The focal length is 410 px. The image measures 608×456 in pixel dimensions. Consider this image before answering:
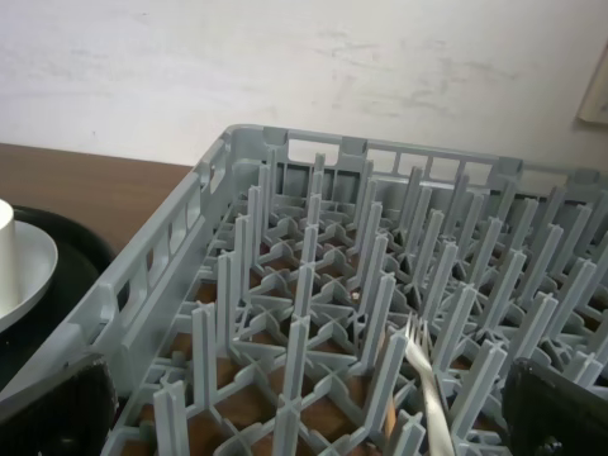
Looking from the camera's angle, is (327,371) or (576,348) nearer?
(327,371)

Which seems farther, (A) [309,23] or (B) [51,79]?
(B) [51,79]

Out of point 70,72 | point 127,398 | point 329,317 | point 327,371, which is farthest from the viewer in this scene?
point 70,72

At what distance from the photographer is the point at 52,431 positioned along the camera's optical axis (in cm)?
7.5

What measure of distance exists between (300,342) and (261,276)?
0.10 meters

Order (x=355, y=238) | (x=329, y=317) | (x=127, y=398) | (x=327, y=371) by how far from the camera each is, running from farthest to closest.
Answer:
(x=355, y=238) → (x=329, y=317) → (x=327, y=371) → (x=127, y=398)

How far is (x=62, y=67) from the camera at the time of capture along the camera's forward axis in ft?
1.87

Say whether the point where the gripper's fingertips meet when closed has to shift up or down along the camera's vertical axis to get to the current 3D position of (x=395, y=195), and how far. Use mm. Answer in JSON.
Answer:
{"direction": "up", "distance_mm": 75}

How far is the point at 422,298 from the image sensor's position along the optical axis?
37.7cm

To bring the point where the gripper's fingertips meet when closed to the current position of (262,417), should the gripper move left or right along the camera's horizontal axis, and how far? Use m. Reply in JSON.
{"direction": "left", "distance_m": 0.027}

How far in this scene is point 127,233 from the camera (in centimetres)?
44.9

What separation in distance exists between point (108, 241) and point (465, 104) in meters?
0.48

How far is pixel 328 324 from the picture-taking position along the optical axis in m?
0.32

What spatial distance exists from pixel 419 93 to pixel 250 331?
407 millimetres

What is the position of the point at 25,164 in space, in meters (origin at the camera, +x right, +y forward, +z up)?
(-0.389, 0.574, 0.090)

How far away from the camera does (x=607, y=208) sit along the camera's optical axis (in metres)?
0.46

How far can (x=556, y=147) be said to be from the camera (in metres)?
0.57

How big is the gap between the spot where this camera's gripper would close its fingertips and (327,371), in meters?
0.20

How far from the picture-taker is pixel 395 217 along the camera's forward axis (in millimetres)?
513

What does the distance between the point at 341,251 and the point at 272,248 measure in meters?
0.07

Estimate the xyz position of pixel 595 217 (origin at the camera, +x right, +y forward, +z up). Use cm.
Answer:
(33.0, 45.8, 1.2)

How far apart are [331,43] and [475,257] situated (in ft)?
1.08

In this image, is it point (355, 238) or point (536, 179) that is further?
point (536, 179)

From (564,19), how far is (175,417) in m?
0.60

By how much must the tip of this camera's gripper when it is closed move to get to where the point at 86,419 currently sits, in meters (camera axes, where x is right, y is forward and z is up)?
(-0.046, -0.009, -0.005)

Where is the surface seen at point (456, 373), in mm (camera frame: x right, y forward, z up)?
(114, 304, -108)

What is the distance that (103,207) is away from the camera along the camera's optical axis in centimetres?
49.5
